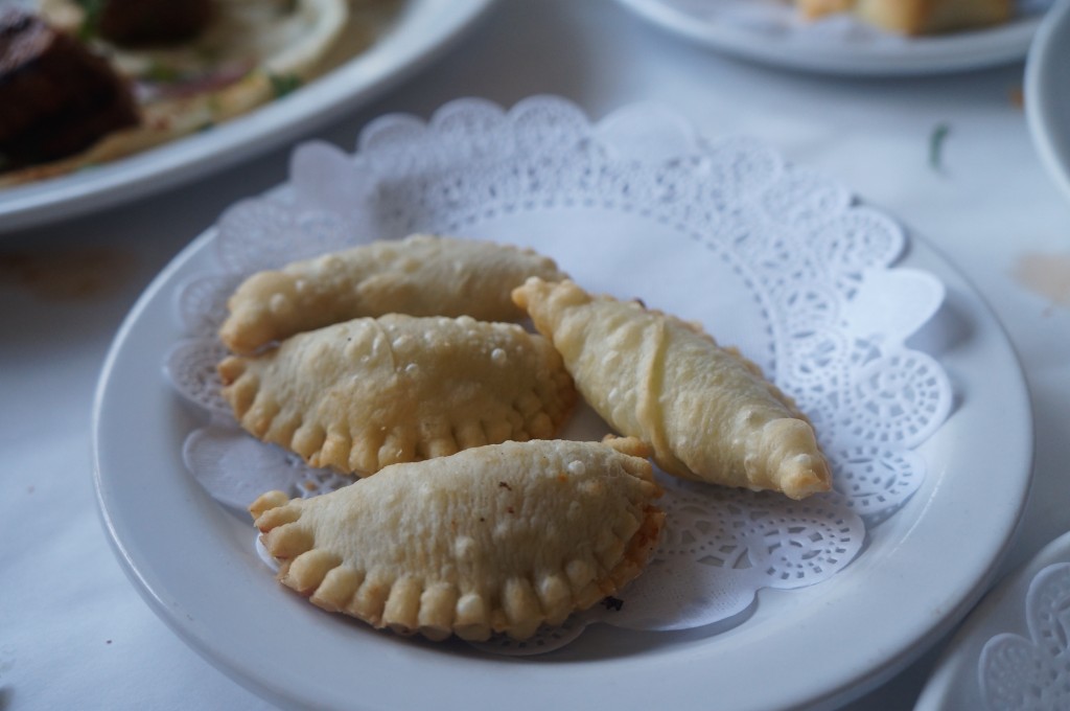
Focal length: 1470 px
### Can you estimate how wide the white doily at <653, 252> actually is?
approximately 16.9 cm

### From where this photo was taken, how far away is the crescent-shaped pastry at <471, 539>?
approximately 26.3 cm

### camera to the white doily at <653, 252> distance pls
approximately 34.2 cm

